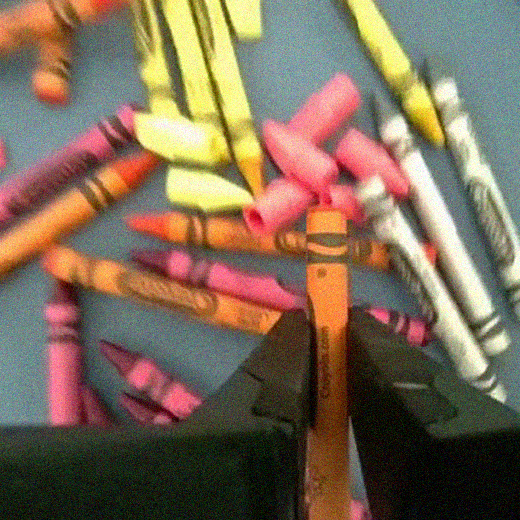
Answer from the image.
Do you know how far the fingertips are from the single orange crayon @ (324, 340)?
16 mm
